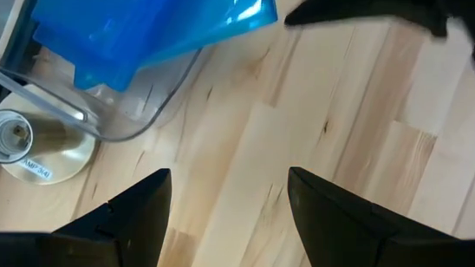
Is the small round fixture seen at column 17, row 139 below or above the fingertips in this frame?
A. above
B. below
A

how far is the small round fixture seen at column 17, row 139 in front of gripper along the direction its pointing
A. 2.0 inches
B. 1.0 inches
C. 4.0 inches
C

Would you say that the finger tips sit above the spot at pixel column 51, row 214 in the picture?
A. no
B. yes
B

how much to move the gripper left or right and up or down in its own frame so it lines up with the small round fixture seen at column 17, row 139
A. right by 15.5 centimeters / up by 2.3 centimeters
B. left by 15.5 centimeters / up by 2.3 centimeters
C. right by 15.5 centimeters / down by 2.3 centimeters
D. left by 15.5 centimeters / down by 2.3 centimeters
D

